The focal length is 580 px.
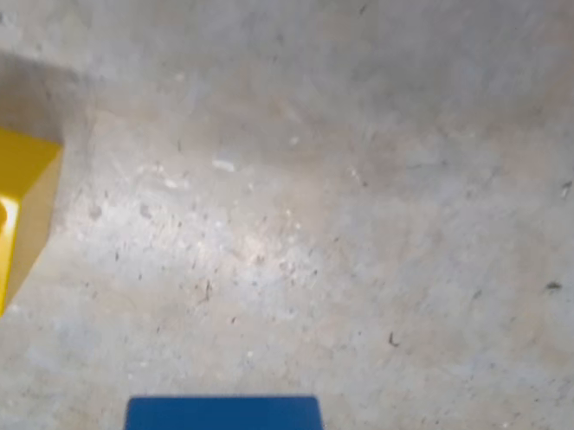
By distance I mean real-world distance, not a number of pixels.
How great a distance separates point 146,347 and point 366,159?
9.1 cm

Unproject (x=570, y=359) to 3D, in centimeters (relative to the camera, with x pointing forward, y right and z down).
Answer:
(20.9, 9.2, 4.3)

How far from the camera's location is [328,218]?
180 millimetres

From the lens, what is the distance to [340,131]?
0.17m

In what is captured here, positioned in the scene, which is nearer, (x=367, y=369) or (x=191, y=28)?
(x=191, y=28)

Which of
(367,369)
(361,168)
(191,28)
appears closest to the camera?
(191,28)

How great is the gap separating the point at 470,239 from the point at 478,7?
6.5 cm

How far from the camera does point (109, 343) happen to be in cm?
19.0

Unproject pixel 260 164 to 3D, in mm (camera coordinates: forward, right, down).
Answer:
(171, -9, -14)

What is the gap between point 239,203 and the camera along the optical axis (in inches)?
6.89

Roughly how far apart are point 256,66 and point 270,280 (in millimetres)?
64

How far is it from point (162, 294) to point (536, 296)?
11.9cm

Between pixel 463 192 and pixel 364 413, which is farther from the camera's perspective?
pixel 364 413

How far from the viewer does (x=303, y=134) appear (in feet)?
0.55

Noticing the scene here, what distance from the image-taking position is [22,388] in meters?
0.20

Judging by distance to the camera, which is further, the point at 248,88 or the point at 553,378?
the point at 553,378

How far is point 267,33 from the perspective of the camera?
15.6 centimetres

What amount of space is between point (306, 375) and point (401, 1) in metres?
0.12

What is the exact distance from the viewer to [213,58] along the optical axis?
157 mm

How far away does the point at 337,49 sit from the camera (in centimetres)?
15.9

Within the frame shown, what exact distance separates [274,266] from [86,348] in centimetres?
6.7

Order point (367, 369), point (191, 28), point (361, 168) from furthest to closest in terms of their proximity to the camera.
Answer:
point (367, 369) → point (361, 168) → point (191, 28)

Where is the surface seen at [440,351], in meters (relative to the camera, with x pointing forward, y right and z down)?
(0.203, 0.049, 0.041)
